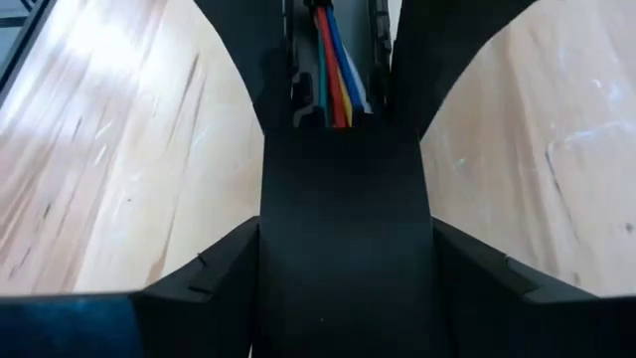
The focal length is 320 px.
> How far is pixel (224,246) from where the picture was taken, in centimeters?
~8 centimeters.
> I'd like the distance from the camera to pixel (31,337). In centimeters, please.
~3 centimeters.
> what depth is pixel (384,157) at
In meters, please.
~0.10 meters.
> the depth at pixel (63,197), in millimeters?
~170 millimeters.
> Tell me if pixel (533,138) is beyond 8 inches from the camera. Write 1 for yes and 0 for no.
0
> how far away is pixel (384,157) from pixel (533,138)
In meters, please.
~0.10 meters.
